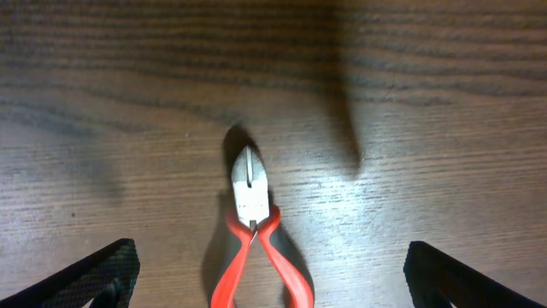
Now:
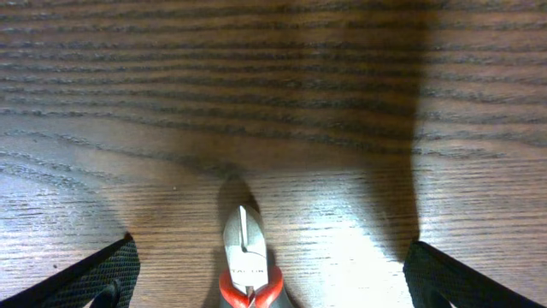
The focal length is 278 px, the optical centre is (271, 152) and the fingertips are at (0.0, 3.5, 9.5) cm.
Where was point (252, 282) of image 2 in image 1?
[255, 216]
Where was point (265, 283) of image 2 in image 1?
[266, 216]
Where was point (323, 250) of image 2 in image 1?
[313, 189]
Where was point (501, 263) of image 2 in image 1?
[455, 196]
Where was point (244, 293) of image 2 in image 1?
[248, 227]
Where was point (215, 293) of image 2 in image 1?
[219, 235]
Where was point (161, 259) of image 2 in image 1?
[172, 204]
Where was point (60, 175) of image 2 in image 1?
[82, 126]
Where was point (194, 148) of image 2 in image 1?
[205, 98]
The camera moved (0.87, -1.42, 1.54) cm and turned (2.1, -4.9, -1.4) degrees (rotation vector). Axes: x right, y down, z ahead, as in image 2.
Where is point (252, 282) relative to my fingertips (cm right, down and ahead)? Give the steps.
Match in image 1: (255, 216)
Lens distortion: small
With the camera's turn undone = (255, 216) rotated by (-2.1, 4.9, 1.4) degrees = (277, 227)
Shift in y = 227 − 282 = -55 px
Pixels from centre = 227 − 152 = 75 px
Depth = (focal length × move down − pixels from centre × move ahead) ÷ shift = (278 × (-1.42) − 75 × 1.54) ÷ (-55) = (-394.76 − 115.5) ÷ (-55) = -510.26 ÷ (-55) = 9.3 cm
Right of the camera = (x − centre x) × depth ÷ focal length = (252 − 271) × 9.3 ÷ 278 = -0.6 cm
Down from the camera = (y − centre y) × depth ÷ focal length = (282 − 152) × 9.3 ÷ 278 = 4.3 cm
From the fingertips = (right, down, depth) − fingertips = (-0.6, 4.3, 9.3) − (0.0, 3.5, 9.5) = (-0.6, 0.8, -0.2) cm
Would the fingertips close on that exact spot? yes
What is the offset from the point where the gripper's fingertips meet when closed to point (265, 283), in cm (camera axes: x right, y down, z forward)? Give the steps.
Match in image 1: (266, 216)
Lens distortion: small
With the camera's turn undone = (266, 216) rotated by (-2.1, 4.9, 1.4) degrees = (288, 227)
Shift in y = 227 − 283 = -56 px
Pixels from centre = 227 − 152 = 75 px
Depth = (focal length × move down − pixels from centre × move ahead) ÷ shift = (278 × (-1.42) − 75 × 1.54) ÷ (-56) = (-394.76 − 115.5) ÷ (-56) = -510.26 ÷ (-56) = 9.1 cm
Right of the camera = (x − centre x) × depth ÷ focal length = (265 − 271) × 9.1 ÷ 278 = -0.2 cm
Down from the camera = (y − centre y) × depth ÷ focal length = (283 − 152) × 9.1 ÷ 278 = 4.3 cm
From the fingertips = (right, down, depth) − fingertips = (-0.2, 4.3, 9.1) − (0.0, 3.5, 9.5) = (-0.2, 0.8, -0.4) cm
Would the fingertips close on that exact spot? yes
